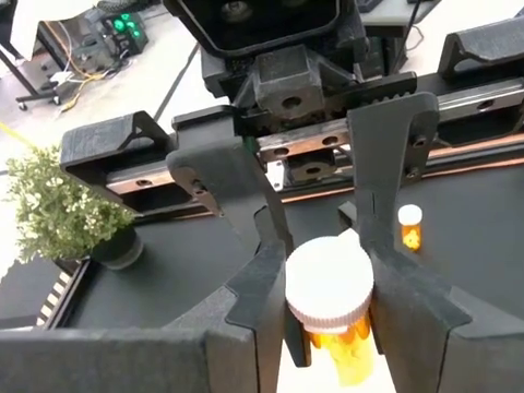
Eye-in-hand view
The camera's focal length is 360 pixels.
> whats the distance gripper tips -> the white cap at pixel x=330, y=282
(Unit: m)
0.015 m.
